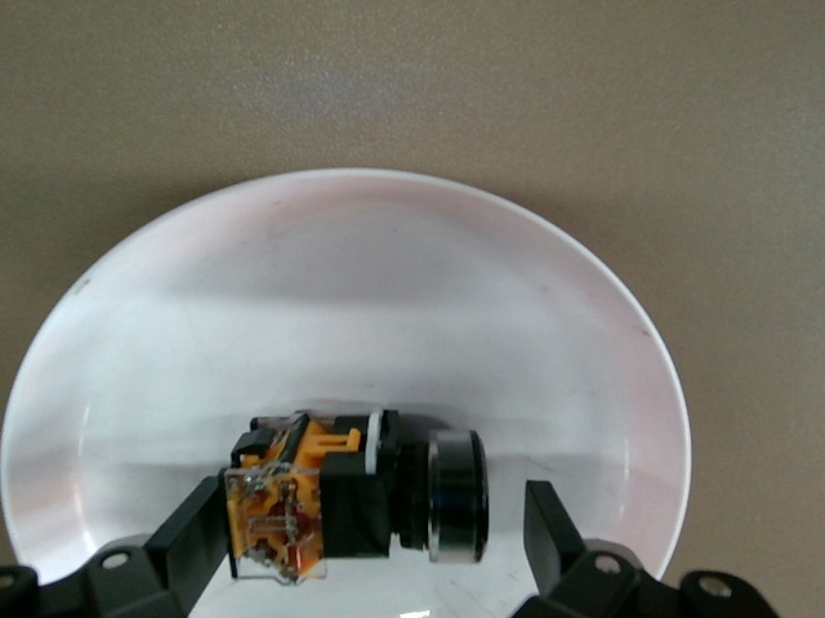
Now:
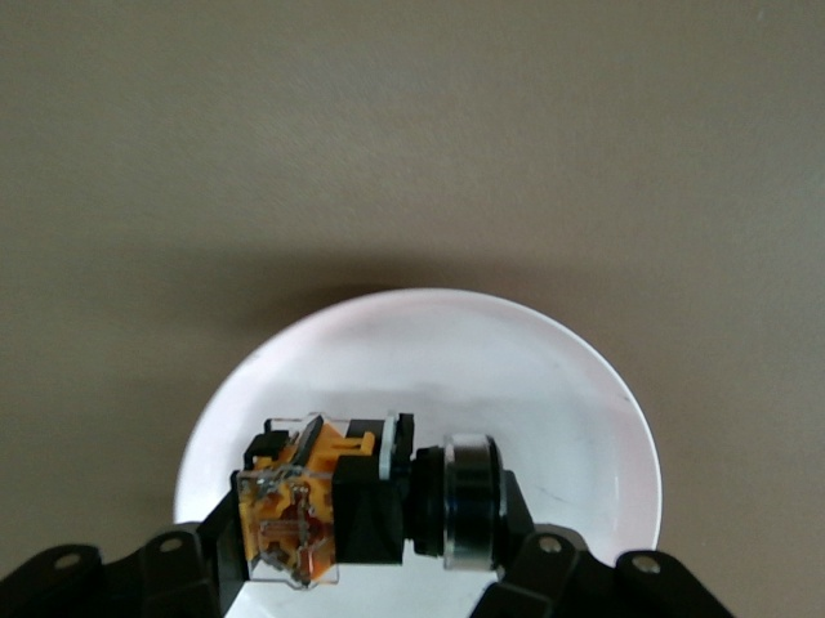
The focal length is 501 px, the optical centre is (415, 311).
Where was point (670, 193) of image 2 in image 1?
[749, 22]
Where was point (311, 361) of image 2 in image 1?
[218, 286]
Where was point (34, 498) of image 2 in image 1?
out of view
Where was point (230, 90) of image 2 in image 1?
out of view
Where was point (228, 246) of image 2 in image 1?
[80, 115]
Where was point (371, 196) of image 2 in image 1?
[292, 31]
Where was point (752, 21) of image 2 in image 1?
out of view
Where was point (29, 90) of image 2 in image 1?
out of view
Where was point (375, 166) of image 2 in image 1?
out of view
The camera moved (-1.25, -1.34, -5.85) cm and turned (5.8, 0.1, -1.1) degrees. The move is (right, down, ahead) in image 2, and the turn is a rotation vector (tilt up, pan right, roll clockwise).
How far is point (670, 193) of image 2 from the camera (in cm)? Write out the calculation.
Same point in image 1: (749, 22)
Lens distortion: small
Without the rotation = (749, 22) rotated by (-5.8, -0.1, 1.1) degrees = (736, 92)
Shift in y = 92 - 193 = -101 px
Pixels from centre = 92 - 311 = -219 px
Depth = (focal length * move down - pixels from centre * move ahead) / shift = (501 * (-1.34) - (-219) * (-5.85)) / (-101) = (-671.34 - 1281.15) / (-101) = -1952.49 / (-101) = 19.3 cm
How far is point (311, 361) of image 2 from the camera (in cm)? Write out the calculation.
Same point in image 1: (218, 286)
Lens distortion: small
Without the rotation = (218, 286) rotated by (-5.8, -0.1, 1.1) degrees = (217, 333)
Shift in x = 217 - 311 = -94 px
Pixels from centre = 217 - 415 = -198 px
Depth = (focal length * move right - pixels from centre * move ahead) / shift = (501 * (-1.25) - (-198) * (-5.85)) / (-94) = (-626.25 - 1158.3) / (-94) = -1784.55 / (-94) = 19.0 cm
